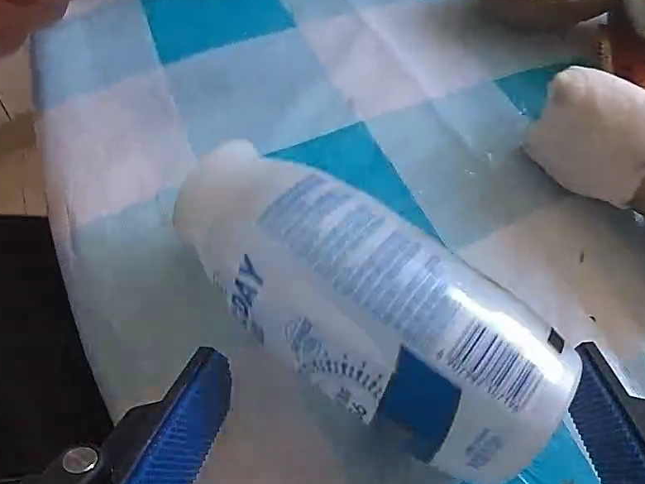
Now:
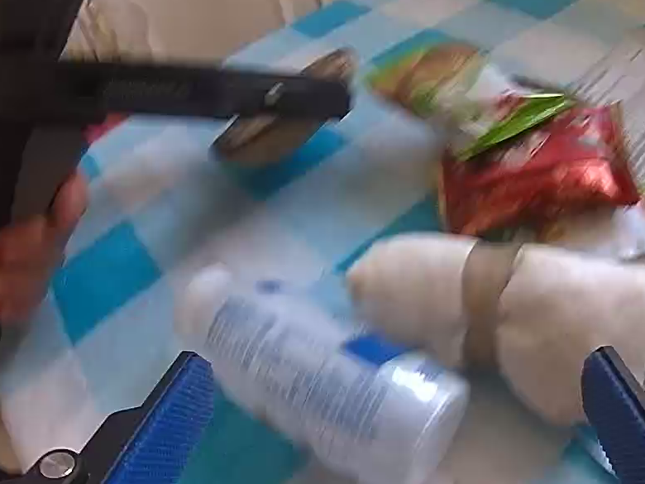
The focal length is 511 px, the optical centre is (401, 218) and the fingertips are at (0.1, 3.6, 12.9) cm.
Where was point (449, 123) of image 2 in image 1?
out of view
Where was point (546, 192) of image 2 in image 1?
out of view
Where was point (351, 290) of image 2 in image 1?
[554, 94]
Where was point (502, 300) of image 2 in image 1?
out of view
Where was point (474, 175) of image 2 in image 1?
out of view
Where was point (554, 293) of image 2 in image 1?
out of view
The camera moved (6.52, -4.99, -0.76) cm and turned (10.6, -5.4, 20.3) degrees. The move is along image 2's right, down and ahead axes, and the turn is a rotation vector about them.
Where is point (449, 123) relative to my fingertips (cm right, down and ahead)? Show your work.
Same point in image 1: out of view, so can't triangulate
Depth by eye: about 20.0 cm
Right of the camera = (x - centre x) * depth / focal length = (449 - 401) * 20.0 / 511 = 1.9 cm
Down from the camera = (y - centre y) * depth / focal length = (123 - 218) * 20.0 / 511 = -3.7 cm
Offset = (right, down, depth) - fingertips = (1.9, -3.7, 20.0) - (0.1, 3.6, 12.9) = (1.8, -7.3, 7.1) cm
Would the fingertips close on that exact spot? no
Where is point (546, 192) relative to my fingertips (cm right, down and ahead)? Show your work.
Same point in image 1: out of view, so can't triangulate
Depth by eye: about 17.6 cm
Right of the camera = (x - centre x) * depth / focal length = (546 - 401) * 17.6 / 511 = 5.0 cm
Down from the camera = (y - centre y) * depth / focal length = (192 - 218) * 17.6 / 511 = -0.9 cm
Offset = (right, down, depth) - fingertips = (5.0, -0.9, 17.6) - (0.1, 3.6, 12.9) = (4.9, -4.5, 4.7) cm
Would the fingertips close on that exact spot? no
